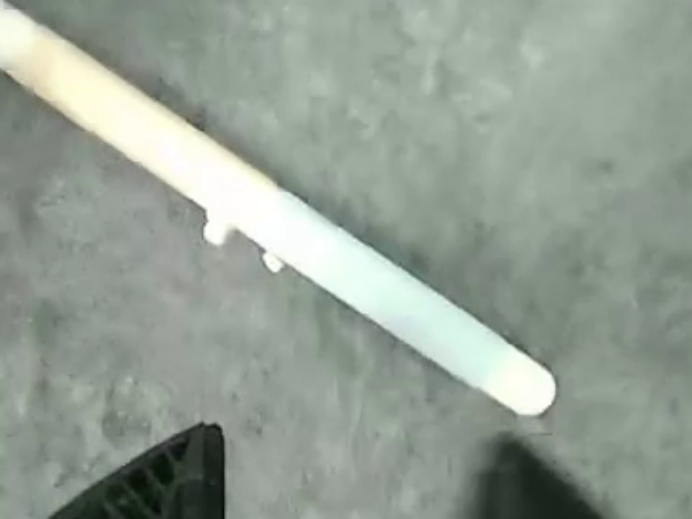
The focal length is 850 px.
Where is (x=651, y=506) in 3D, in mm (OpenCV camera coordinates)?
(67, 54, 190)

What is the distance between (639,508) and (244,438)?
88 mm

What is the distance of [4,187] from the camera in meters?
0.179

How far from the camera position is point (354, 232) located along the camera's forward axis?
0.604 ft

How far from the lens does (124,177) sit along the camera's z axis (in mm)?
181

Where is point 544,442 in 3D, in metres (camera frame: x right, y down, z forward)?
(0.043, 0.040, 0.188)

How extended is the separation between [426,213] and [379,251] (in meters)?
0.013

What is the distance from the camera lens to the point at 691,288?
0.617ft

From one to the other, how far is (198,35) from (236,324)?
0.061 meters

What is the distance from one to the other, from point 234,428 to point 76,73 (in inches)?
3.20

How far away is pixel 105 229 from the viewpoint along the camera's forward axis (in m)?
0.181

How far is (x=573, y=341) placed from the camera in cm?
18.7

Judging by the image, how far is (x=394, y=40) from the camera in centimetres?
18.3

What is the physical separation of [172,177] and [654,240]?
0.103 metres

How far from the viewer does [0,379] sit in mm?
181

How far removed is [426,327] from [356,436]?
2.9cm

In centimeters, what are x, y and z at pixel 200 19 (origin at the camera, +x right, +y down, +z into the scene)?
(-3.0, -5.0, 18.1)

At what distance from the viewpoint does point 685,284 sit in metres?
0.188
